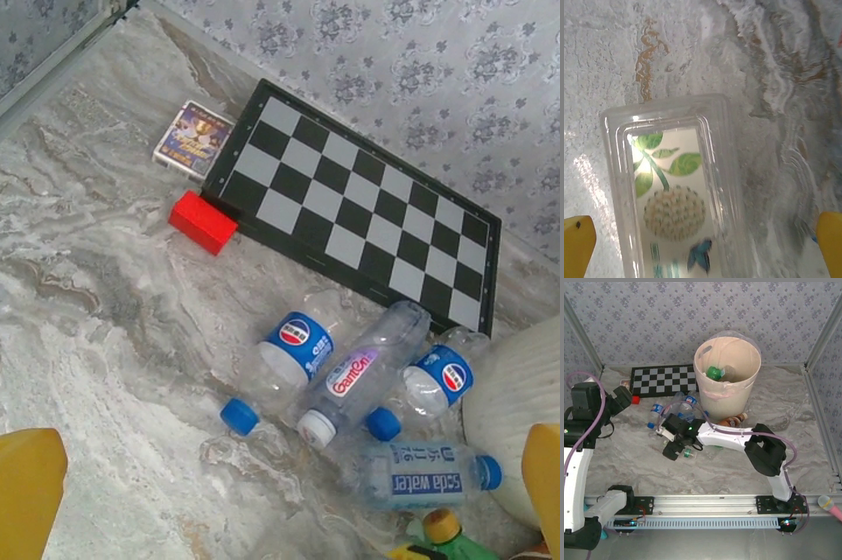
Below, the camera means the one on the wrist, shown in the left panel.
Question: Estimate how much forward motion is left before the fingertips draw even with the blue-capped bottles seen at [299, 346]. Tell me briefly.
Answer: 26.9 centimetres in the pointing direction.

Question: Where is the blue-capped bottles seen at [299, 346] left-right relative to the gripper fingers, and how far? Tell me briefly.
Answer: Just about 0.7 centimetres right.

